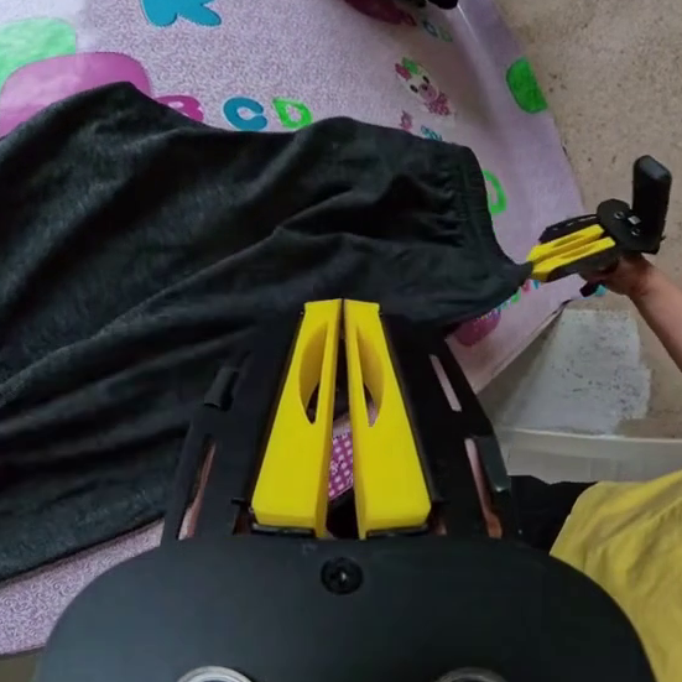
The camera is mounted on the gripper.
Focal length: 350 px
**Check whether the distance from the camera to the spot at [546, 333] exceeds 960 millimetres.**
nope

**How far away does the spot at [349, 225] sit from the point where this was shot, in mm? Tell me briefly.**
Around 307 millimetres.

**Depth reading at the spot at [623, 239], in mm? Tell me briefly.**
It's 283 millimetres away.

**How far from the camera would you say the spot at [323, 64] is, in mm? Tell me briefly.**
Roughly 337 millimetres from the viewpoint.

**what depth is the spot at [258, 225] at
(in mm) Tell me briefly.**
Estimated at 256 millimetres.

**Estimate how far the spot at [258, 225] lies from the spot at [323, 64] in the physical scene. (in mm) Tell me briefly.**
About 256 millimetres.

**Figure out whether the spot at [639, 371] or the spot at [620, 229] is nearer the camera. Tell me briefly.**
Going with the spot at [620, 229].

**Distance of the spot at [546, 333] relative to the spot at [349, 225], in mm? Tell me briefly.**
About 661 millimetres apart.

